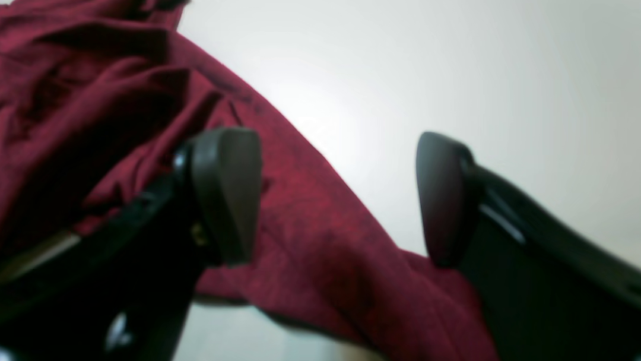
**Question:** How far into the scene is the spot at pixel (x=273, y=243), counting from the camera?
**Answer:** 163 mm

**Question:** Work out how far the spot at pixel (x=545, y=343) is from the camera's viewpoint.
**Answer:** 59 mm

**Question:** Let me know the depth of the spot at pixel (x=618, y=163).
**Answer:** 131 mm

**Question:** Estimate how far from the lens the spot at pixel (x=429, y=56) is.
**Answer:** 177 mm

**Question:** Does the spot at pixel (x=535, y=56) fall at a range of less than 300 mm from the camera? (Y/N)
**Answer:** Y

